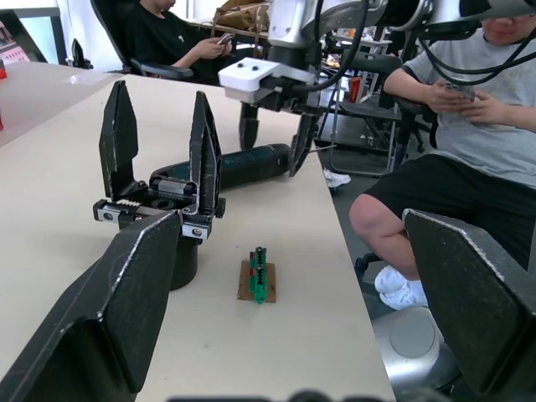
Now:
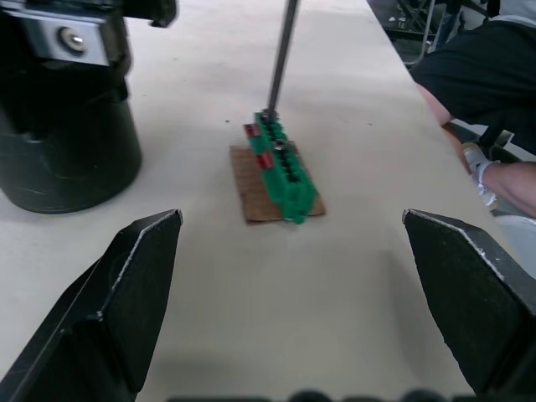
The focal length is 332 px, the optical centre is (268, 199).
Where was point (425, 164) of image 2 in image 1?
[336, 273]
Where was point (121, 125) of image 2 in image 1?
[193, 252]
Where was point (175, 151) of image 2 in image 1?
[210, 262]
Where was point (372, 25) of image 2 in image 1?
[322, 181]
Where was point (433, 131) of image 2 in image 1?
[344, 255]
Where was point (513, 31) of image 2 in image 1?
[444, 164]
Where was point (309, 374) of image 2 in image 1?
[270, 361]
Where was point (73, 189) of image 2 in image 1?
[170, 280]
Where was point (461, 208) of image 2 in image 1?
[348, 296]
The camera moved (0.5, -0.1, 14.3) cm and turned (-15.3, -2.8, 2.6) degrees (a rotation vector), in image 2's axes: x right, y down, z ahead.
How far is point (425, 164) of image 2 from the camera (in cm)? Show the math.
In image 1: (336, 273)
Lens distortion: small
Without the rotation = (336, 273) rotated by (15.3, 2.8, -2.6) degrees = (353, 180)
Disparity in x = 353 - 425 = -72 px
Pixels from centre = 353 - 268 = 85 px
Depth = (focal length * move right - pixels from centre * move ahead) / disparity = (332 * 0.5 - 85 * 14.3) / (-72) = (166 - 1215.5) / (-72) = -1049.5 / (-72) = 14.6 cm
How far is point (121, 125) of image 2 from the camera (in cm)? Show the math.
In image 1: (193, 252)
Lens distortion: small
Without the rotation = (193, 252) rotated by (15.3, 2.8, -2.6) degrees = (211, 166)
Disparity in x = 211 - 121 = 90 px
Pixels from centre = 211 - 268 = -57 px
Depth = (focal length * move right - pixels from centre * move ahead) / disparity = (332 * 0.5 - (-57) * 14.3) / 90 = (166 - (-815.1)) / 90 = 981.1 / 90 = 10.9 cm
